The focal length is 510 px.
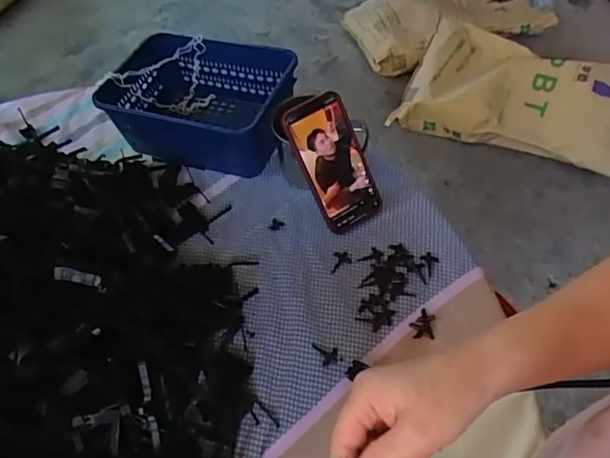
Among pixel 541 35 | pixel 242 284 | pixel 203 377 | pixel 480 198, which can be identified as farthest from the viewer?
pixel 541 35

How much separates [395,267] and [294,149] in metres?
0.185

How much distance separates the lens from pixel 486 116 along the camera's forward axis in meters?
1.724

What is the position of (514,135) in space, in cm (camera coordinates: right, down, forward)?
(67.6, -30.3, 165.7)

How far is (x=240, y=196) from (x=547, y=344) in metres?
0.468

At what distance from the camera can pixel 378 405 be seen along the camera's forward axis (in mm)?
307

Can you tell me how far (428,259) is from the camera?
606mm

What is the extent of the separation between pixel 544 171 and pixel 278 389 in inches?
59.07

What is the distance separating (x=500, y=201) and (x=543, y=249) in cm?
23.8

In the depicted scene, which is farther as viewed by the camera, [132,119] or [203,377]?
[132,119]

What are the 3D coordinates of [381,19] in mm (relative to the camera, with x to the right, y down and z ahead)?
(321, -879, 2158)

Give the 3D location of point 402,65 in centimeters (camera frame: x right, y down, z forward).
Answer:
(38.8, -65.3, 205.7)

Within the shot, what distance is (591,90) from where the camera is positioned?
1.631m

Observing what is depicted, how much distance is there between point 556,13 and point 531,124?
2.952 feet

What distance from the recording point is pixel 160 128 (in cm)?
68.9

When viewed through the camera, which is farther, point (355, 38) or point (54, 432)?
point (355, 38)

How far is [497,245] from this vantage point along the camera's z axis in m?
1.549

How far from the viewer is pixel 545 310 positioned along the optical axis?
0.328 metres

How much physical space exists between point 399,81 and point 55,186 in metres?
1.758

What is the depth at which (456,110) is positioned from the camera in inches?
68.90

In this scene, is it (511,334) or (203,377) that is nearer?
(511,334)

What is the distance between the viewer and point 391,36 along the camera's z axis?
210.1 centimetres

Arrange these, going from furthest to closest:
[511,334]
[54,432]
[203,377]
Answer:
[203,377] > [54,432] > [511,334]
